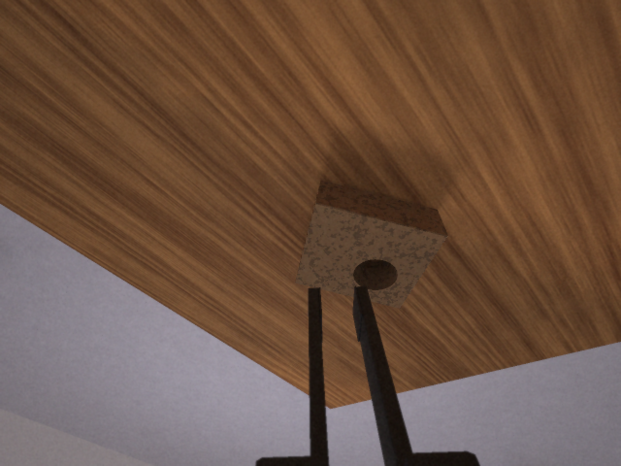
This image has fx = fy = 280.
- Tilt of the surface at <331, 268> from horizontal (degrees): 0 degrees
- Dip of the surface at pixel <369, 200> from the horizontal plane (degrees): 90 degrees
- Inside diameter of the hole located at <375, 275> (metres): 0.024 m
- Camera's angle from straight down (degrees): 38 degrees
